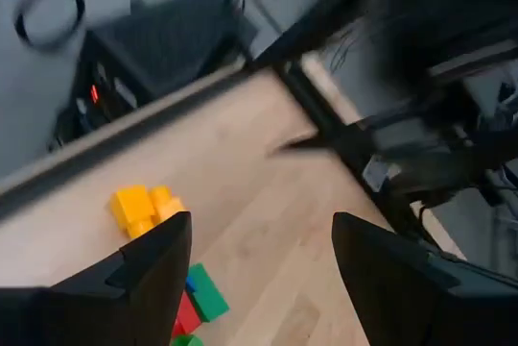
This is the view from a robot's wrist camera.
With y measured upward from the image's bottom edge, is the y of the long green brick @ (x=210, y=304) less than the y of the small yellow block @ (x=133, y=210)?
yes
To separate the small yellow block @ (x=133, y=210) from the gripper, is it good advice to move the small yellow block @ (x=133, y=210) toward the camera image's left?
yes
Picture a shutter sliding down over the image from the top. Which gets covered first: the long green brick @ (x=210, y=304) or the small yellow block @ (x=133, y=210)?
the small yellow block
